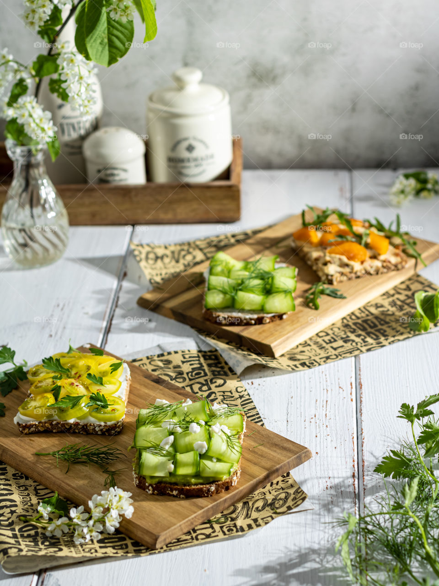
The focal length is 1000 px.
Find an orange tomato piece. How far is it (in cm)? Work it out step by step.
Pixel: (349, 251)
Edges: (332, 246), (367, 255)
Size in pixels = √((367 − 332)² + (255 − 246)²) = 36 px
Actual size ≈ 4.1 cm
Depth = focal length × actual size / size in pixels = 1000 × 4.1 / 36 = 113.9 cm
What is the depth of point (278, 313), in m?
1.046
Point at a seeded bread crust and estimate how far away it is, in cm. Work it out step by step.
Pixel: (77, 424)
Edges: (22, 432), (123, 417)
Size in pixels = √((123 − 22)² + (432 − 417)²) = 102 px
Actual size ≈ 9.1 cm
Depth = focal length × actual size / size in pixels = 1000 × 9.1 / 102 = 89.2 cm
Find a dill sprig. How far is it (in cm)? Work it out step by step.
Pixel: (84, 454)
Edges: (35, 454), (124, 454)
Size in pixels = 124 − 35 = 89 px
Actual size ≈ 7.7 cm
Depth = focal length × actual size / size in pixels = 1000 × 7.7 / 89 = 86.5 cm
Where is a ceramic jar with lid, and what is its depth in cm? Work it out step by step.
Pixel: (188, 129)
Edges: (185, 181), (193, 67)
Size in pixels = √((193 − 185)² + (181 − 67)²) = 114 px
Actual size ≈ 14.4 cm
Depth = focal length × actual size / size in pixels = 1000 × 14.4 / 114 = 126.3 cm
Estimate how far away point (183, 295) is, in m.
1.112
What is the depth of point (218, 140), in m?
1.281
